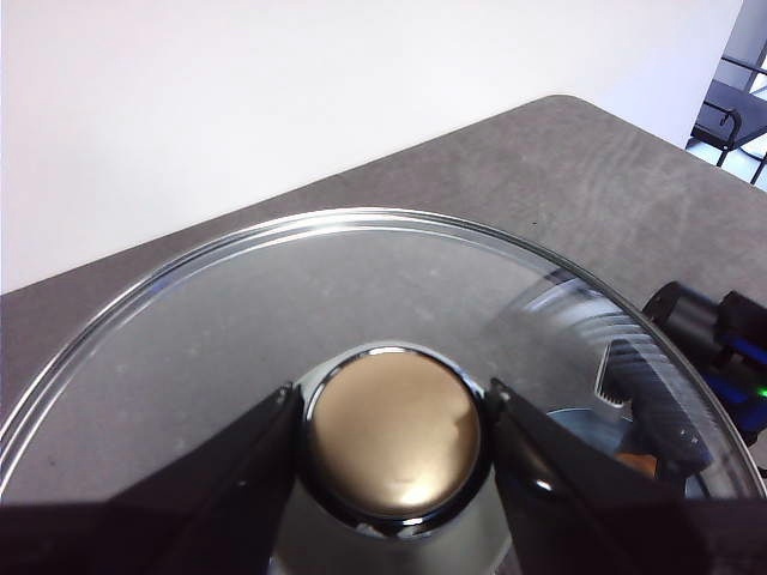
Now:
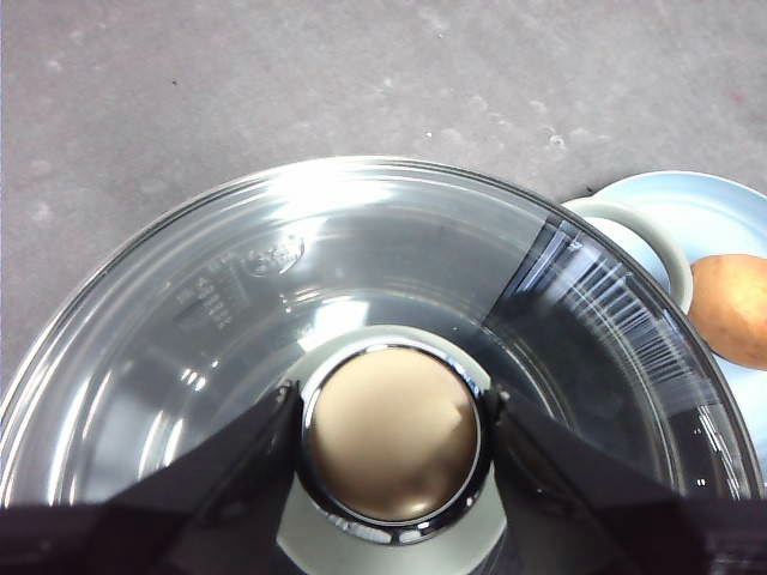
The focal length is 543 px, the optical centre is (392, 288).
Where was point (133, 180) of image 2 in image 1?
hidden
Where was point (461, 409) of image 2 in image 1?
moved
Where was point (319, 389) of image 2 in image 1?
moved
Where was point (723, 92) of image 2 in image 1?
hidden
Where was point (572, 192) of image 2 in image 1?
hidden
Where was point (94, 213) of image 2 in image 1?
hidden
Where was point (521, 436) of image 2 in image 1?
on the gripper
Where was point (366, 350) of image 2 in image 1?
moved
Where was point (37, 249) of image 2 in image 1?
hidden
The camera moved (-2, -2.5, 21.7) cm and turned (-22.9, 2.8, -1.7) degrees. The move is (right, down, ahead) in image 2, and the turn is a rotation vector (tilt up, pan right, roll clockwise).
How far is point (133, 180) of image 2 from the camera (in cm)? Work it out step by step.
In image 1: hidden, so can't triangulate
Depth ≈ 36.9 cm
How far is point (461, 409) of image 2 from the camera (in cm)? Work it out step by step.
In image 1: it moved, so can't triangulate
Depth ≈ 12.1 cm
